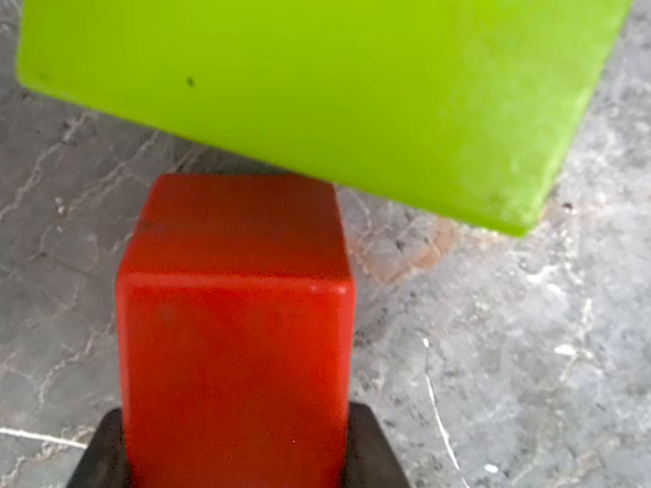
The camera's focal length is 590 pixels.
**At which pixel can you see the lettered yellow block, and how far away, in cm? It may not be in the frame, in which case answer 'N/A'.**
N/A

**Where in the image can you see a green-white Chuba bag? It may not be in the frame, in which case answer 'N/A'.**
N/A

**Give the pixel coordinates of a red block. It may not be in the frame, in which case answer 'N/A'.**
(234,287)

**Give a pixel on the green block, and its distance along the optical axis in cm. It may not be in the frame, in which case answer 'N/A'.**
(308,11), 5.7 centimeters

